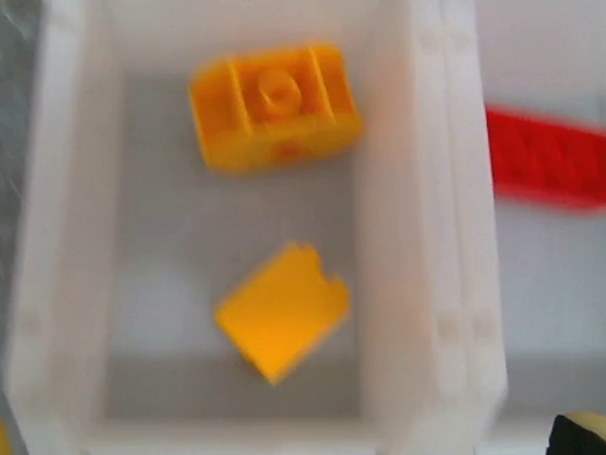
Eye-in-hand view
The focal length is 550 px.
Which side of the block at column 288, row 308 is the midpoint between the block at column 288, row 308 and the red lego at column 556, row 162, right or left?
right
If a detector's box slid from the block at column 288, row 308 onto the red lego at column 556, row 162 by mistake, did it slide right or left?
right
